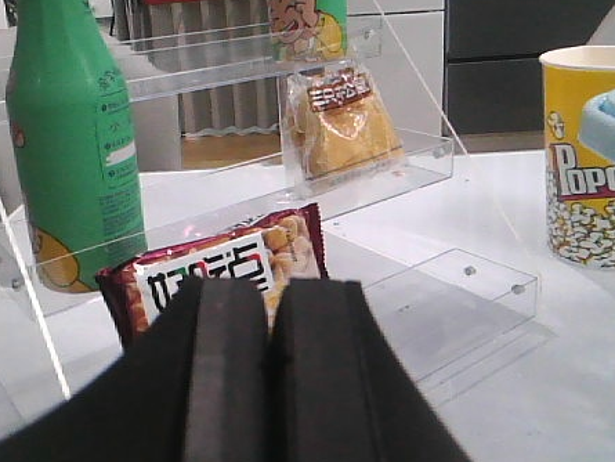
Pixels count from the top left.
> Is the separation between the maroon-edged snack bag at <224, 266> and the camera under 690 mm?
A. No B. Yes
B
> Is the separation between the bread at <342, 126> and the camera under 300 mm?
A. Yes B. No
B
> Is the separation between the surface at <568, 60> and the camera under 300 mm?
A. Yes B. No
B
> Is the separation between the surface at <382, 130> and the camera under 800 mm?
A. Yes B. No
A
> Is the separation between the surface at <94, 165> and the camera under 600 mm?
A. No B. Yes
B
> Is the separation between the surface at <466, 365> and the camera under 800 mm?
A. No B. Yes
B
